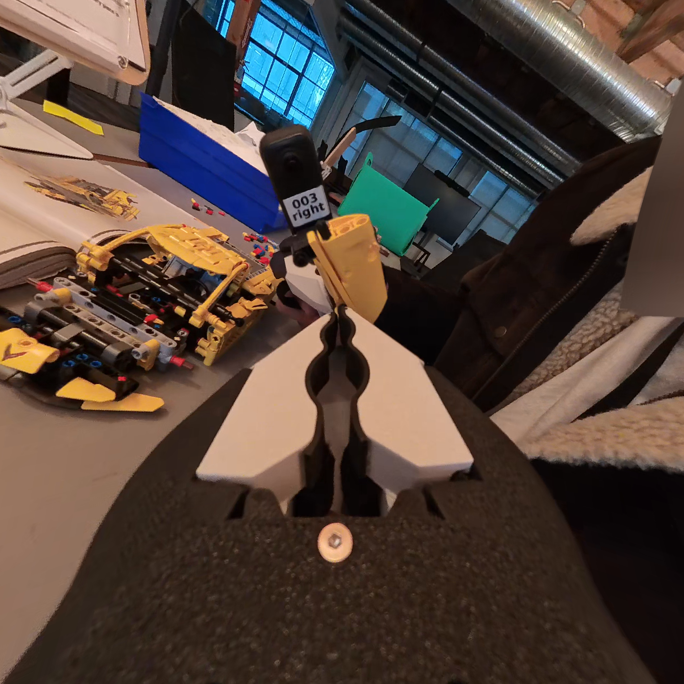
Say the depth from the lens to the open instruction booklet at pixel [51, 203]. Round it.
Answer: 25 centimetres
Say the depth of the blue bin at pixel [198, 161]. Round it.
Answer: 53 centimetres
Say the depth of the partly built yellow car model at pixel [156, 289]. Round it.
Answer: 22 centimetres
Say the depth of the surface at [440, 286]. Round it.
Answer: 140 centimetres
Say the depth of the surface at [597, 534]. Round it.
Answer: 17 centimetres
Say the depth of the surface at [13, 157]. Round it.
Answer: 31 centimetres
